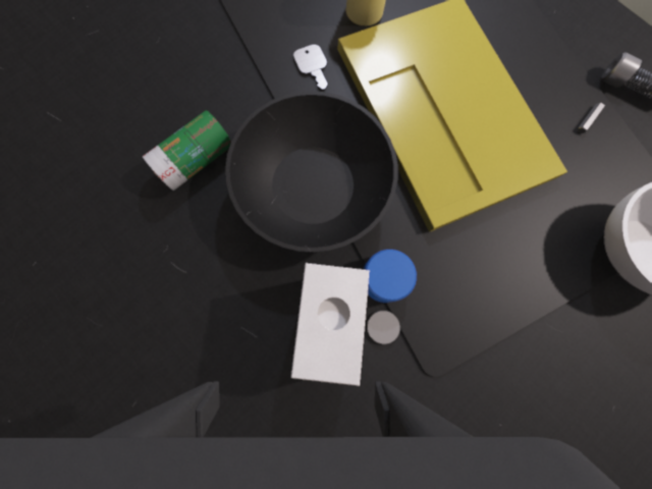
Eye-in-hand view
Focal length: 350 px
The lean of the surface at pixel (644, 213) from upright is 49 deg.
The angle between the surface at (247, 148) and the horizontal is 60 deg.
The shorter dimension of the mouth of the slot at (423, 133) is 0.04 meters.
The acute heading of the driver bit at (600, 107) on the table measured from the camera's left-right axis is 50 deg.
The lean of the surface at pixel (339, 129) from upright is 40 deg.
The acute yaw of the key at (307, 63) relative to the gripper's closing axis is 67 deg.
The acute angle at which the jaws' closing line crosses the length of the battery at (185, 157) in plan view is 42 deg.
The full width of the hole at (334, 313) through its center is 0.02 meters.
